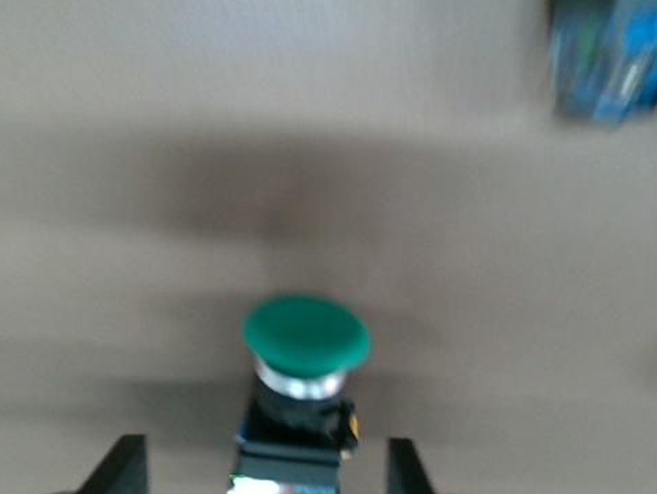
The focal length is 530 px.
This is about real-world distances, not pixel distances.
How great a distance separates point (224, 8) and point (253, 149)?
0.130 ft

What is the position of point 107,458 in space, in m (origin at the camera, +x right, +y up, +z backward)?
(-0.057, -0.055, -0.133)

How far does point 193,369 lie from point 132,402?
1.06 inches

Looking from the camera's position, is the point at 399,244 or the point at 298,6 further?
the point at 399,244

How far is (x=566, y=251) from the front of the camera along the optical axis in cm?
17.8

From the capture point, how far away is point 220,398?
0.622 ft

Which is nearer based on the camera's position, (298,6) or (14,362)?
(298,6)

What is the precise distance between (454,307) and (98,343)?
0.124 metres

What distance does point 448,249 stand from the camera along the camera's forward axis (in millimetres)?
176

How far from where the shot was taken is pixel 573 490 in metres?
0.210

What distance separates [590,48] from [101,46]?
133 mm

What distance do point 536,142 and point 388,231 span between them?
0.053m

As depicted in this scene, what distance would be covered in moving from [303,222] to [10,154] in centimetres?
9.3

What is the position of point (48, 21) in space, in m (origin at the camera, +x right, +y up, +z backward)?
(-0.079, 0.064, -0.149)

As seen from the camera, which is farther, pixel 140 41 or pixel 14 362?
pixel 14 362

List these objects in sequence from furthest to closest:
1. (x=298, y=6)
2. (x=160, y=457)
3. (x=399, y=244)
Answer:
(x=160, y=457) → (x=399, y=244) → (x=298, y=6)

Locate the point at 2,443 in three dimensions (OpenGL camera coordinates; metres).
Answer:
(-0.123, -0.074, -0.191)

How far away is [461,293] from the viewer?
181mm

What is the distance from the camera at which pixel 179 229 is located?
0.169 m

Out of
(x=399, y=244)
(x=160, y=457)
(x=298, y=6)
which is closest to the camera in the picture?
(x=298, y=6)

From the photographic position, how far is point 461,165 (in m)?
0.168

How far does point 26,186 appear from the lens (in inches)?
6.40

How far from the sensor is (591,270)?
0.593 ft
